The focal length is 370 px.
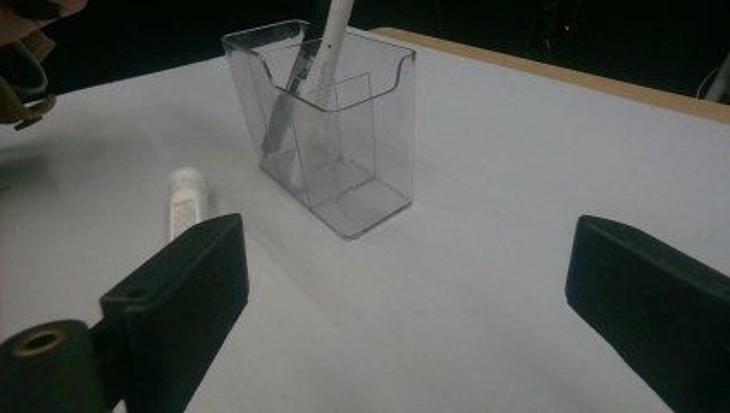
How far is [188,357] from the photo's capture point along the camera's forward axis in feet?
0.214

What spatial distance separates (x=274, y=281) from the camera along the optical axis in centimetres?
21.1

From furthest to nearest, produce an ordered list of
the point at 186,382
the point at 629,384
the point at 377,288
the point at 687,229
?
the point at 687,229 → the point at 377,288 → the point at 629,384 → the point at 186,382

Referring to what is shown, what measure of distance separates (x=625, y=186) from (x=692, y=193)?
0.133 feet

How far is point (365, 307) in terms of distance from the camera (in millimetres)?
195

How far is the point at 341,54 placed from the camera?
0.797ft

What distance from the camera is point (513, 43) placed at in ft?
5.467

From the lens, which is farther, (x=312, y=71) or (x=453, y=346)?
(x=312, y=71)

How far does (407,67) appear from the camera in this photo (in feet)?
0.633

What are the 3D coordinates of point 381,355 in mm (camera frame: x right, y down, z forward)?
(8, 69, 173)

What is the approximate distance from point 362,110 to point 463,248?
0.334 ft

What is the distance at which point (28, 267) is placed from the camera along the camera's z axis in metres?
0.228

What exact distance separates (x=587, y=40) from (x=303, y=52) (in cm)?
203.0

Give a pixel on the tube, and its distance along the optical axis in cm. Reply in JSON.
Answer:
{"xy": [185, 202], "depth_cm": 23.6}

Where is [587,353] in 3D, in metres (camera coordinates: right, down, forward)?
(0.102, 0.066, 0.168)

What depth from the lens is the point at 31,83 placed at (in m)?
0.294

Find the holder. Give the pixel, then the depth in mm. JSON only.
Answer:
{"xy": [362, 129], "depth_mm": 196}

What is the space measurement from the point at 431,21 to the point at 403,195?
144.3 cm

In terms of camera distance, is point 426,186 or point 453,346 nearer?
point 453,346
